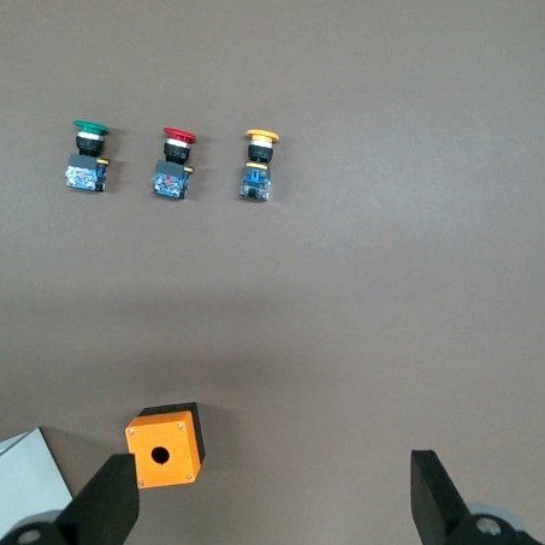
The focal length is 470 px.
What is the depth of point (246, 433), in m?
0.609
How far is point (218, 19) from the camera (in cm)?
54.3
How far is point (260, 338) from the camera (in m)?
0.593
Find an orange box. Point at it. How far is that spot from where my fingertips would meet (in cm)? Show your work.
Where the fingertips would meet: pixel (274, 460), depth ≈ 16.4 cm
Orange box: pixel (164, 438), depth ≈ 54.3 cm
Ahead = object depth - fingertip depth = 54.3 - 16.4 = 37.9 cm
Right of the fingertips ≈ -15.4 cm
Down from the fingertips ≈ 11.3 cm
Straight-line distance = √(ahead² + right² + down²) = √(37.9² + (-15.4)² + 11.3²) = 42.4 cm
